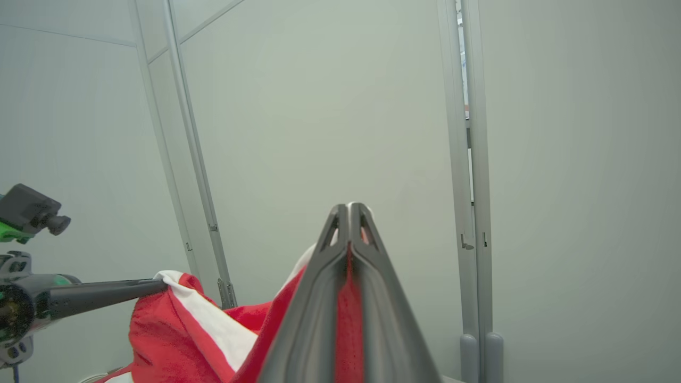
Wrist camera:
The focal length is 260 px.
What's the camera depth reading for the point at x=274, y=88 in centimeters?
66.3
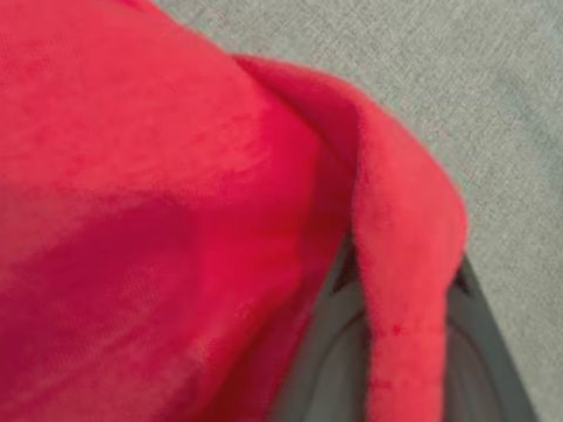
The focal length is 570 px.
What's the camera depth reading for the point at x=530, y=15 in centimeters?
21.8
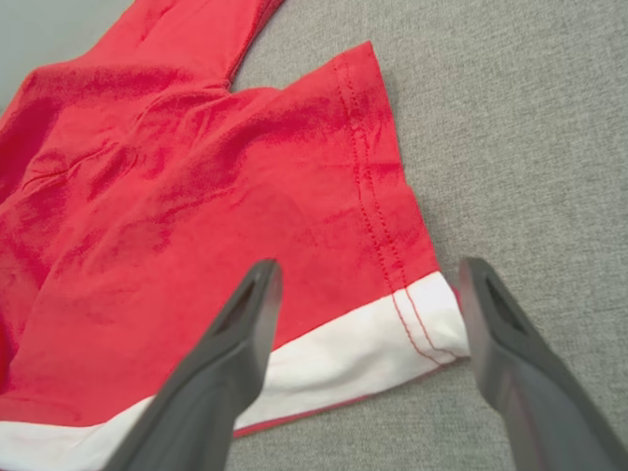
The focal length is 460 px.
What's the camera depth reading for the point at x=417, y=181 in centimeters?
16.6
